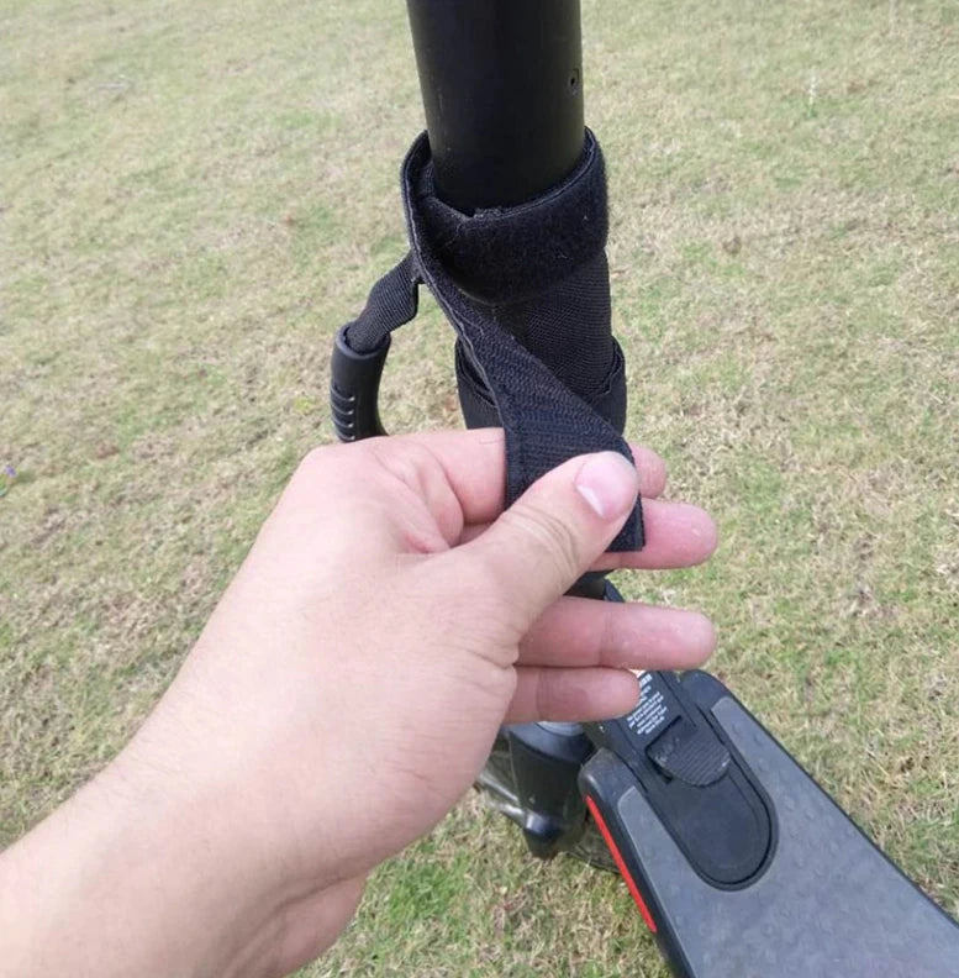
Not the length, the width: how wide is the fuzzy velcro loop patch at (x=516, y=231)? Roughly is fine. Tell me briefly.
It measures about 59mm.
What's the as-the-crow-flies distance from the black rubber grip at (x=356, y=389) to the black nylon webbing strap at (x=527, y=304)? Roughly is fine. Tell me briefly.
approx 110mm
